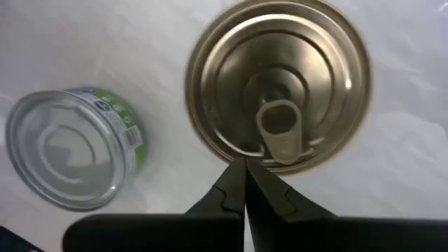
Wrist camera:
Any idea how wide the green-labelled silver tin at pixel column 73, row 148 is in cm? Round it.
9 cm wide.
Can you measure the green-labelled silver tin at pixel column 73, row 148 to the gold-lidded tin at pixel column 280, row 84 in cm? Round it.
Around 14 cm, point to point.
